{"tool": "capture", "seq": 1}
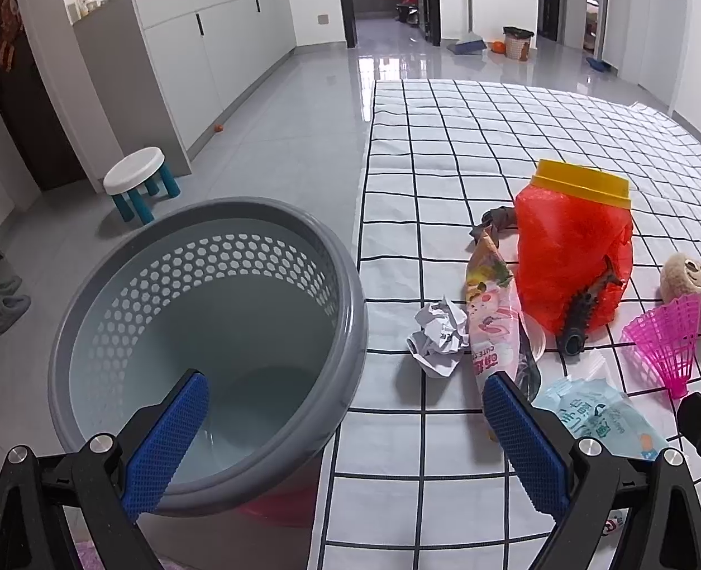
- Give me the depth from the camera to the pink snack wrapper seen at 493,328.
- 17.8 cm
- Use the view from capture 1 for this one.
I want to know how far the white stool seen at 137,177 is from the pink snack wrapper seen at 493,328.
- 118.0 cm
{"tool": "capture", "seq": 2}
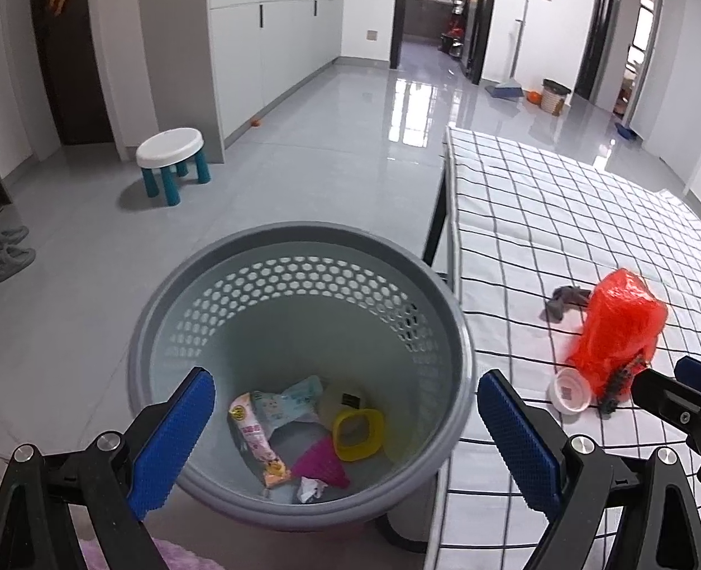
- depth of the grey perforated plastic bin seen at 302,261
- 34.9 cm
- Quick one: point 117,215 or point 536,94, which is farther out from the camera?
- point 536,94
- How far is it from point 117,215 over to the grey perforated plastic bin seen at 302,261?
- 111.4 cm
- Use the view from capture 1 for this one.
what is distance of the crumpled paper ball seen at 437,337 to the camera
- 18.3 cm
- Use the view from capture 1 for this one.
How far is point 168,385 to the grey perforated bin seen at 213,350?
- 7.4 cm
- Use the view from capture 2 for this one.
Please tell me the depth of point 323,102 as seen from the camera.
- 184.6 cm
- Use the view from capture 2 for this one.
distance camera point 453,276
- 31.6 cm
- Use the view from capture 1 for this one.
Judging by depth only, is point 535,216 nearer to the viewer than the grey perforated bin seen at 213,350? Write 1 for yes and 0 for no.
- 1
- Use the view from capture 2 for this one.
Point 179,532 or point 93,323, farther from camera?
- point 93,323
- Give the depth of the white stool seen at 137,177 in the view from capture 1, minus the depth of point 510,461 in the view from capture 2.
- 87.5 cm
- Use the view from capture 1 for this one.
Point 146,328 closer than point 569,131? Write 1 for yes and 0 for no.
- 1
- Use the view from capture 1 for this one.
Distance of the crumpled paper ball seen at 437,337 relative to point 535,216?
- 9.4 cm
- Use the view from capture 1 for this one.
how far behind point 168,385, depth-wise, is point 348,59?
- 186.4 cm
